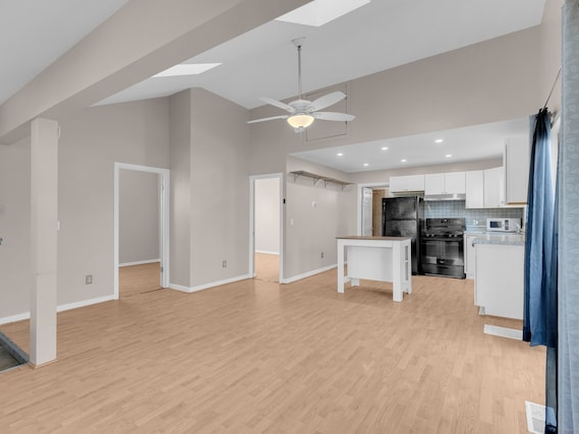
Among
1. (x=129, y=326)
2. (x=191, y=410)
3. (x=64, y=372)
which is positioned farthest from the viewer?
(x=129, y=326)

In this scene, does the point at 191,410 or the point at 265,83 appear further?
the point at 265,83

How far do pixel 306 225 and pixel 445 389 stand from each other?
4.31 m

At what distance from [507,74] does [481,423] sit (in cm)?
391

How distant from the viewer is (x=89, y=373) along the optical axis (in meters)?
2.42

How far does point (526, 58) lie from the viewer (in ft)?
12.2

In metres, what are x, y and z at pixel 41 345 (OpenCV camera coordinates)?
(-2.09, 1.08, 2.54)

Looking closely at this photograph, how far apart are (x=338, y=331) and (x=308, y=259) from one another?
3108 millimetres

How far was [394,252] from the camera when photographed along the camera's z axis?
14.8 ft

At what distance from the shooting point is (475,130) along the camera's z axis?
4236mm

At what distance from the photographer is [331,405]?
6.61 ft

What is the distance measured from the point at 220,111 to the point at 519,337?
17.6 ft

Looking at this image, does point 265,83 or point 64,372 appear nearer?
point 64,372

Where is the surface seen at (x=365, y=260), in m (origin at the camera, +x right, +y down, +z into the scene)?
(1.26, 0.73, 5.09)

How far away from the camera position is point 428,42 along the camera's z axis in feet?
12.8

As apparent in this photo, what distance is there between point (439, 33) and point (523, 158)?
5.88ft

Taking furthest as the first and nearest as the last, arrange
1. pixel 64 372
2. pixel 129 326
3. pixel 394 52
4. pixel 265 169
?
1. pixel 265 169
2. pixel 394 52
3. pixel 129 326
4. pixel 64 372

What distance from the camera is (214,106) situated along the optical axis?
5.42 metres

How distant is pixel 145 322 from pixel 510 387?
11.7 feet

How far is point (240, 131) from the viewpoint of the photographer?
5.97 meters

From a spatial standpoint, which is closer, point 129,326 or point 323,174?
point 129,326

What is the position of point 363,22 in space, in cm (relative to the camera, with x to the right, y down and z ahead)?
(82, -216, 341)

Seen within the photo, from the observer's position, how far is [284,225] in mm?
5714
